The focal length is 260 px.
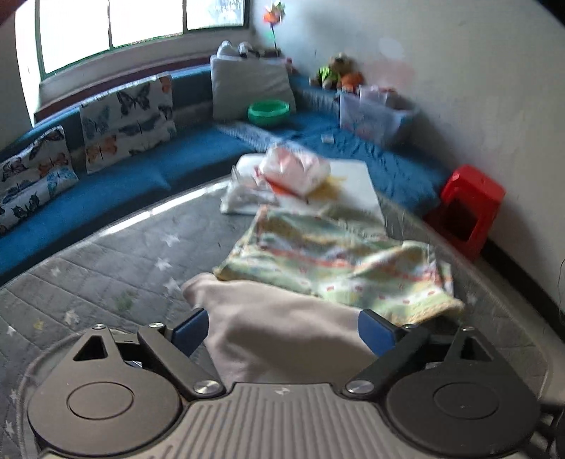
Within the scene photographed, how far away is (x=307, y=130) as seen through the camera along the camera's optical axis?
57.25 inches

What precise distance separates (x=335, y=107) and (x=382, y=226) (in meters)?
1.425

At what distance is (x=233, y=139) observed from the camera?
54.68 inches

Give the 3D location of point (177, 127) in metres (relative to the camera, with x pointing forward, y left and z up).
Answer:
(1.500, 0.706, 0.792)

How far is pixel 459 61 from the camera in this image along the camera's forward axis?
908 mm

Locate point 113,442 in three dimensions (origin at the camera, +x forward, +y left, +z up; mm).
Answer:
(35, 36, -42)

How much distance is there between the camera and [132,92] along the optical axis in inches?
46.05

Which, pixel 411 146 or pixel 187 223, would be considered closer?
pixel 187 223

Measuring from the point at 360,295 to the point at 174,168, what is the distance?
115.6 centimetres

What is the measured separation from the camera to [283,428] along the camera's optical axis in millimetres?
48

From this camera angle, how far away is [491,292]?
342 millimetres

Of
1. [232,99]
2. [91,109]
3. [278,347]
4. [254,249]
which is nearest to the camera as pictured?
[278,347]

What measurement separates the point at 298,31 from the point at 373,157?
139.7 cm

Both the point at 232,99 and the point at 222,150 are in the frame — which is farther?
the point at 232,99

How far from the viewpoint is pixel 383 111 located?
1214mm

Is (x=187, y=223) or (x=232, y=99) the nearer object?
(x=187, y=223)

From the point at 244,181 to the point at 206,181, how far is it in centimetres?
81.4

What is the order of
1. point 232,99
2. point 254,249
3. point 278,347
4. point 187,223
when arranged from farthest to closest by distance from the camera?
point 232,99 > point 187,223 > point 254,249 > point 278,347

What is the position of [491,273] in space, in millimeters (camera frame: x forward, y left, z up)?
(1200, -1231, -155)

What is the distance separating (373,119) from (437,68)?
1.767ft

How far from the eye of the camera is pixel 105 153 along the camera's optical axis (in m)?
1.206

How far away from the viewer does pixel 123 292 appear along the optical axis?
320mm

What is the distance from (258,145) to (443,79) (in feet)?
3.740
